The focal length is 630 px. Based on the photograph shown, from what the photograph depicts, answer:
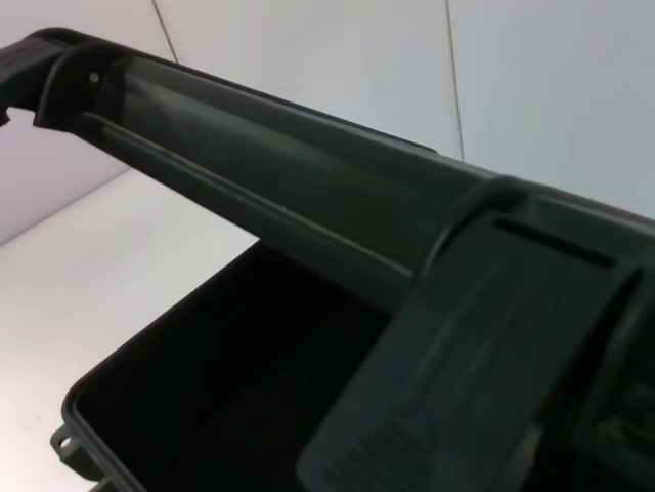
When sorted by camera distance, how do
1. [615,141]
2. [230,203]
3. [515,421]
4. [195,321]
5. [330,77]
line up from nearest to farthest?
[515,421] → [230,203] → [195,321] → [615,141] → [330,77]

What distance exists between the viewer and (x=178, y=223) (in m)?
0.59

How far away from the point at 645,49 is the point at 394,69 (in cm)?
19.9

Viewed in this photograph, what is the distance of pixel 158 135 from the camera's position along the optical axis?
16.2cm

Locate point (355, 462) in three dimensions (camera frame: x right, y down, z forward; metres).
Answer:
(0.006, 0.030, 0.085)

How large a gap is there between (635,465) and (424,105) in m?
0.48

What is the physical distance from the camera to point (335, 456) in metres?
0.09

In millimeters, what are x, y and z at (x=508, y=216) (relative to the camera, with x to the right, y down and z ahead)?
(30, -4, 98)

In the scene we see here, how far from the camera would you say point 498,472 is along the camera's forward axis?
7.7 centimetres

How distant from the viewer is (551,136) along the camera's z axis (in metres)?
0.47

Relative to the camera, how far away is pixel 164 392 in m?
0.33

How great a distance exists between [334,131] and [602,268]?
6.3 cm

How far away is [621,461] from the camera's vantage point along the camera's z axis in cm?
7.9

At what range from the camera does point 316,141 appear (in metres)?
0.13

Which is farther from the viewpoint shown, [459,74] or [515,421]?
[459,74]

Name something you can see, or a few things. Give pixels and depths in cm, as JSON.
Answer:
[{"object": "latch", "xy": [461, 370], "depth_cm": 8.4}]

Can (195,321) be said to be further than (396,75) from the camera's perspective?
No

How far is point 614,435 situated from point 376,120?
525 mm
